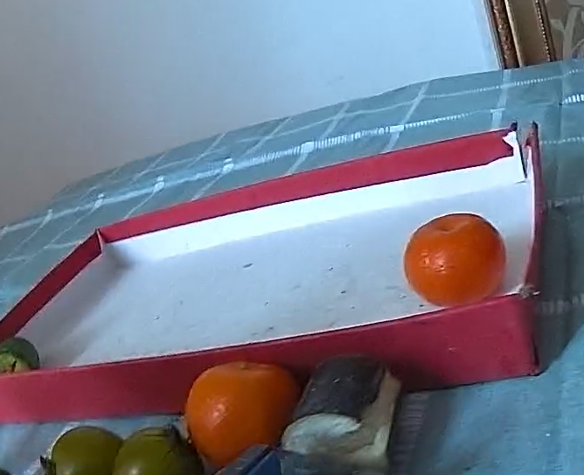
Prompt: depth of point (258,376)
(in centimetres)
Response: 22.0 centimetres.

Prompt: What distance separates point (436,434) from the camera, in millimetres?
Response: Its depth is about 211 millimetres.

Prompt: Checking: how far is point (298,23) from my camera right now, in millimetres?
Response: Roughly 956 millimetres from the viewpoint.

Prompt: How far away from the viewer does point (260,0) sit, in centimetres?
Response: Roughly 94.9 centimetres from the viewpoint.

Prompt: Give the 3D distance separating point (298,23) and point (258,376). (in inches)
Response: Around 32.4 inches, point to point.

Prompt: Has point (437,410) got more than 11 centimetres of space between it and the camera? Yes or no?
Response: yes

